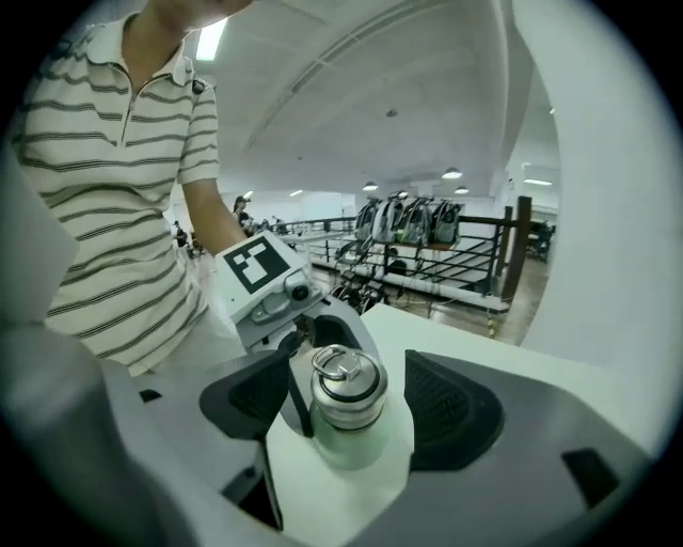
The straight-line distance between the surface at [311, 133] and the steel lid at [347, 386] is 492.7 cm.
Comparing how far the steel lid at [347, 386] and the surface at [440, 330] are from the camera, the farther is the surface at [440, 330].
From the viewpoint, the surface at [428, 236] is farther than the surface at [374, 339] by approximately 115.8 cm.
